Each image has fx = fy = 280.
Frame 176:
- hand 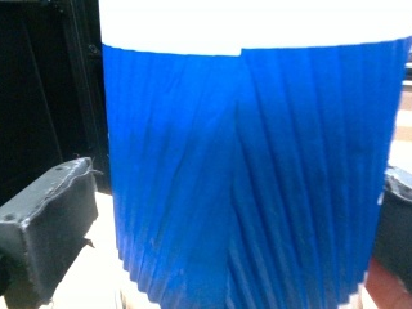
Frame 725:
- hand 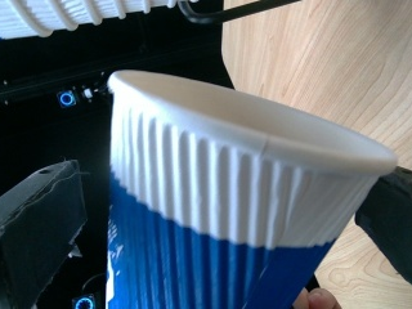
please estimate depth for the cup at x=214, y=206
5.9 cm or so.
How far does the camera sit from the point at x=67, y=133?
Roughly 133.8 cm.
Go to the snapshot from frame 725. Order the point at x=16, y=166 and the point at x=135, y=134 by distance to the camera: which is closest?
The point at x=135, y=134, by the look of it.
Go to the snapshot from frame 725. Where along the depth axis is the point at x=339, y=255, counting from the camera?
Maybe 34.1 cm.
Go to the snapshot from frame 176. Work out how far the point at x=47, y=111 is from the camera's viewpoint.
It's 113.1 cm away.
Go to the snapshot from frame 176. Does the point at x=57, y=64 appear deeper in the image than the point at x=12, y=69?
Yep.
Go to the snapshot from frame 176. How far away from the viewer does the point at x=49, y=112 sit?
About 113.9 cm from the camera.
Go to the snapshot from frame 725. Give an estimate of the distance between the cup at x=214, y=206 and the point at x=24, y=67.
156.0 cm or so.
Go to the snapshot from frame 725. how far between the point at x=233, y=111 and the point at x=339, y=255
About 29.6 cm, straight-line.
